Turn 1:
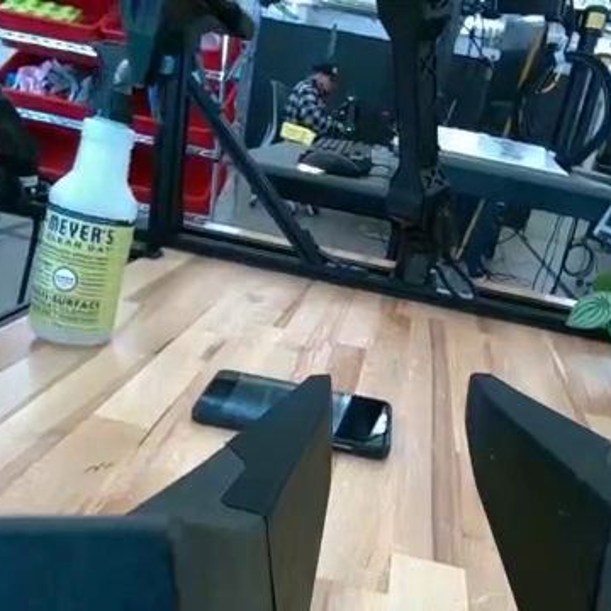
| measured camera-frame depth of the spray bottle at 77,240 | 43.9 cm |
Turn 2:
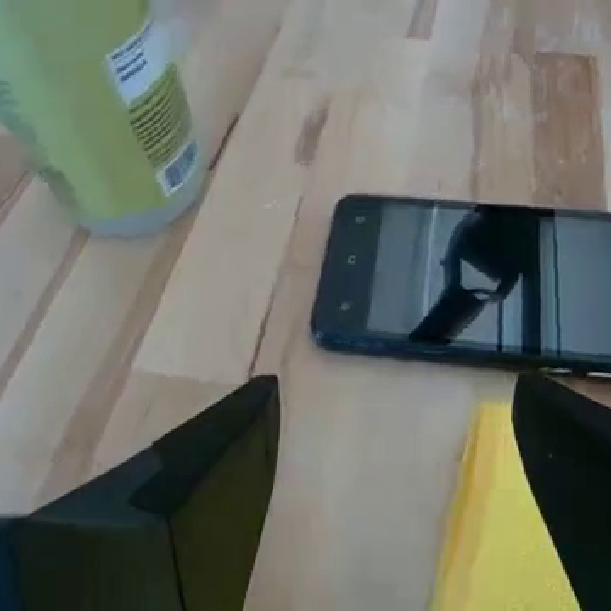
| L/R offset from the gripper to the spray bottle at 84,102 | Left by 10.6 cm |
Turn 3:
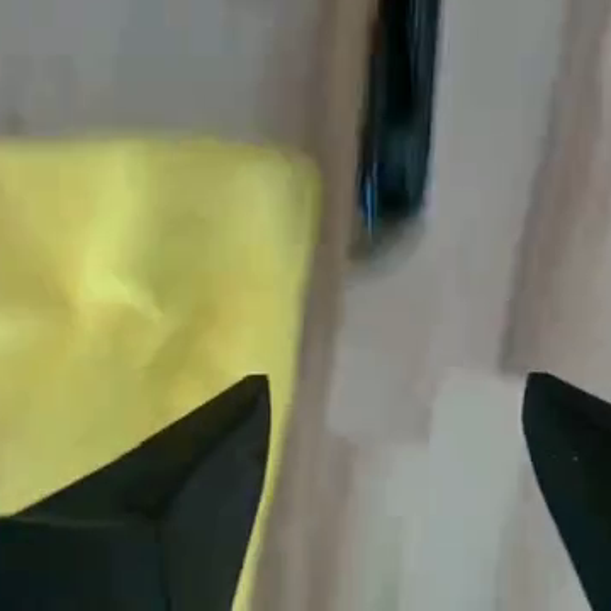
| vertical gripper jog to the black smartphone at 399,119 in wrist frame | Up by 4.9 cm |
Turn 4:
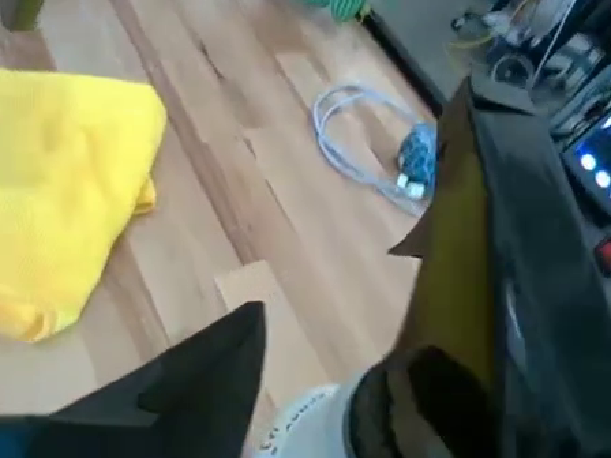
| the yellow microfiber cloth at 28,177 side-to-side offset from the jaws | Left by 20.6 cm |
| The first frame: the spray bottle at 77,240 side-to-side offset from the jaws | Left by 23.2 cm |
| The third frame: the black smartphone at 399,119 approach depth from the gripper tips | 11.7 cm |
